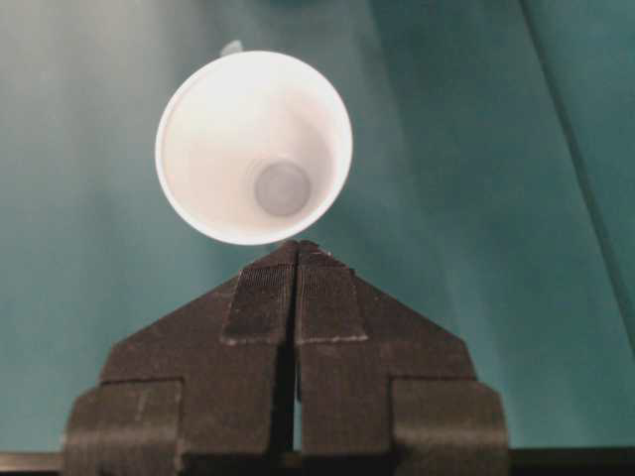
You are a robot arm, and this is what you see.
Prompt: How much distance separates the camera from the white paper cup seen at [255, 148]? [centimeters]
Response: 31.5

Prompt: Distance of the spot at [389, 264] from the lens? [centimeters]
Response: 31.7

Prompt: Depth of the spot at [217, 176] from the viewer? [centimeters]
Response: 30.2

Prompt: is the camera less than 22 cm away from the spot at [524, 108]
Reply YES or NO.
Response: NO

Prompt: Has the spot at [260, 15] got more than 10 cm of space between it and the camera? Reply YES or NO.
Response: YES

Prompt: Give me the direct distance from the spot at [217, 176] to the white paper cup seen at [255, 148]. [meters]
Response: 0.026

